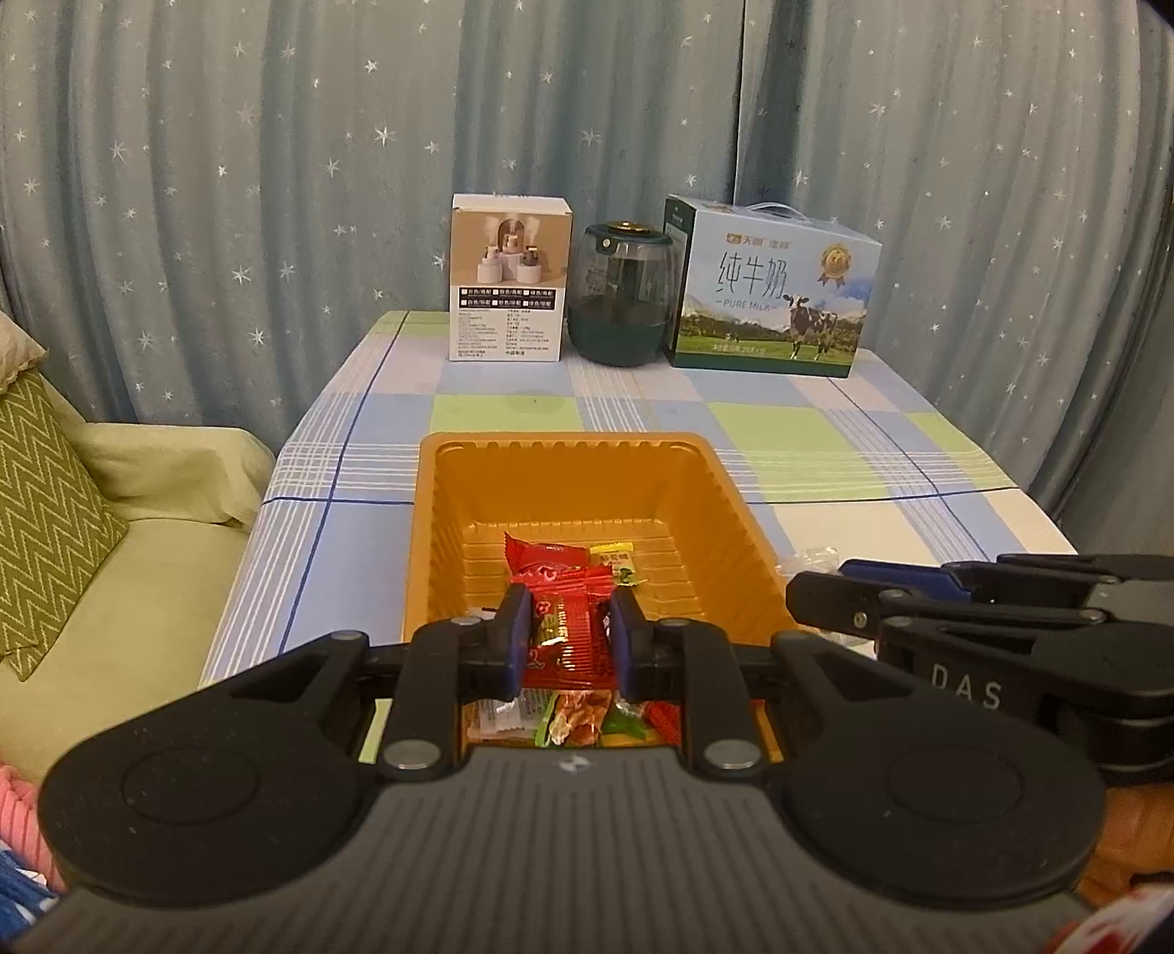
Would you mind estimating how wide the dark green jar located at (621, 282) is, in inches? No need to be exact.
5 in
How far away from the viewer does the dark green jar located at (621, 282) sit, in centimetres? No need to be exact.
61 cm
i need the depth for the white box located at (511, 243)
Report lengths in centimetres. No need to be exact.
57 cm
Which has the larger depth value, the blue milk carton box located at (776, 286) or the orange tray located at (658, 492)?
the blue milk carton box
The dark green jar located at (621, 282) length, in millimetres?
176 mm
